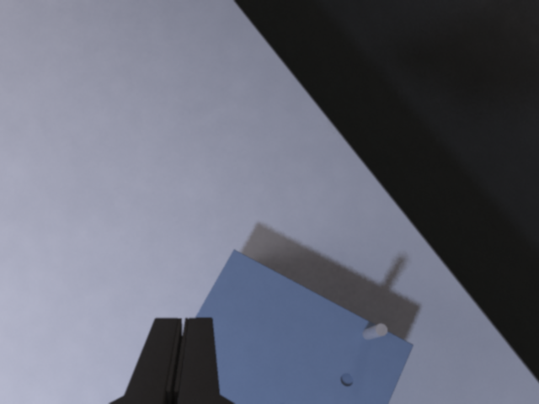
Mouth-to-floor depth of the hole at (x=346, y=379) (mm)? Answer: 3 mm
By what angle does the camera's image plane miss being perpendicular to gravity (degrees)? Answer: 19°
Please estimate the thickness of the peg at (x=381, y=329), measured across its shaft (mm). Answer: 7 mm
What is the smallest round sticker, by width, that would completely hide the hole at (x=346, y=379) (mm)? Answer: 9 mm
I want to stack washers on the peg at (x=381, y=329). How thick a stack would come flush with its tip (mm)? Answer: 44 mm
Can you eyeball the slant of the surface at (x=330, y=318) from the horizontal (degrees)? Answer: 0°
